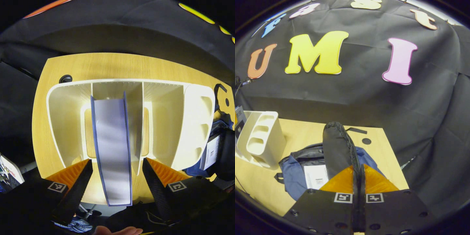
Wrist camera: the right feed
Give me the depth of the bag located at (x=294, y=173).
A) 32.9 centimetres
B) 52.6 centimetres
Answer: A)
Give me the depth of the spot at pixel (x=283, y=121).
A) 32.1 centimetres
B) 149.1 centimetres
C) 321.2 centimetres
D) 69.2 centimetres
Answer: D)
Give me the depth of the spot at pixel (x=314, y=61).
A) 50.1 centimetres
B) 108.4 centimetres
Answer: A)
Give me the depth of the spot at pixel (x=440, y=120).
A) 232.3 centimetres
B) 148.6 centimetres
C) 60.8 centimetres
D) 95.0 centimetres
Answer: C)
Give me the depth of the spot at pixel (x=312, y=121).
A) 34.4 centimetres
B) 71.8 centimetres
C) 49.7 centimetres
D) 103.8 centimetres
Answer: B)
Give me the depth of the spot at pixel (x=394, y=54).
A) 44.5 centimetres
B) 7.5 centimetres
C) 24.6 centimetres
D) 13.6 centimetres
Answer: A)
